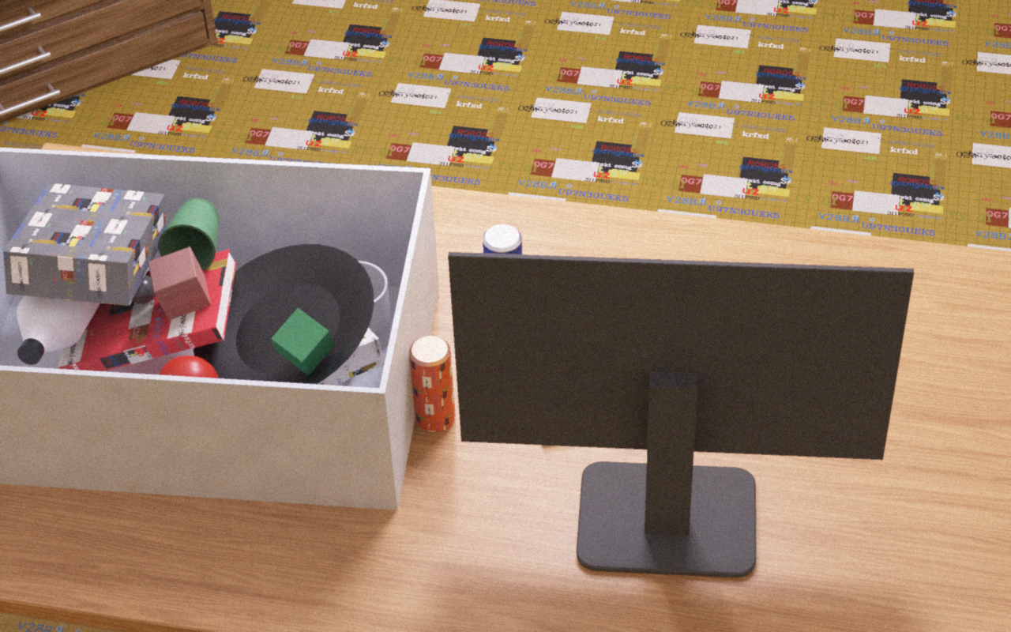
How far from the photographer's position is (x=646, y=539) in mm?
2409

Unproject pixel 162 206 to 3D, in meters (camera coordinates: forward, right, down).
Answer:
(2.588, -0.454, -0.145)

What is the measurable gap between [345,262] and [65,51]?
5.330 ft

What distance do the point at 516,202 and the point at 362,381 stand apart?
16.09 inches

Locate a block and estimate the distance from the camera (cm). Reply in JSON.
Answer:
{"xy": [179, 284], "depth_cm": 247.9}

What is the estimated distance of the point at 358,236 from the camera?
8.792 feet

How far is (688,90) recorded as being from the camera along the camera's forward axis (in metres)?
4.00

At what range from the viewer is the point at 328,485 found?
244.6 cm

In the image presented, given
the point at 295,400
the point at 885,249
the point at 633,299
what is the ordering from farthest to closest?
the point at 885,249
the point at 295,400
the point at 633,299

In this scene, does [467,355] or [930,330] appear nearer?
[467,355]

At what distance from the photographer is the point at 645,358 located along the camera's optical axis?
2.23 metres

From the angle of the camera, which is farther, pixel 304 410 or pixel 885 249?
pixel 885 249

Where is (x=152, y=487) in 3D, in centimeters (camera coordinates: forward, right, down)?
(248.8, -44.8, 21.8)

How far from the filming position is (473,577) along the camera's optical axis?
239.0 cm

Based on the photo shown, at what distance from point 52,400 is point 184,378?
0.18 m

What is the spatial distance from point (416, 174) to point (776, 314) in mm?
624

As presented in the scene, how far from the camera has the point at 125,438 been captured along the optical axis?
7.946 ft

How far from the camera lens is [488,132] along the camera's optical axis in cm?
392.4
